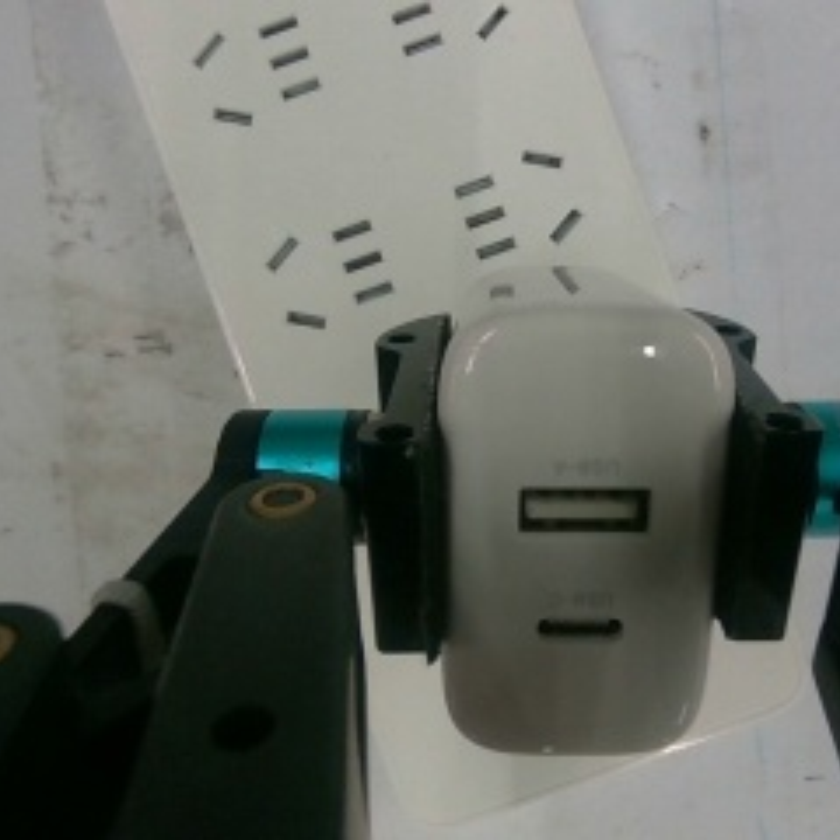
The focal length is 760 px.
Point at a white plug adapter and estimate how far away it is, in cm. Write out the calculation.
Position in the image: (586, 376)
Opposite edges: (449, 512), (719, 512)
Size in the image = 719 - 449 = 270 px
Real size ≈ 3.2 cm
Depth = focal length × real size / size in the image = 760 × 3.2 / 270 = 9.0 cm
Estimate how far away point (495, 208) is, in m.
0.148
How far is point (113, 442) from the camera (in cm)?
17.9
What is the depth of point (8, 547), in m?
0.179
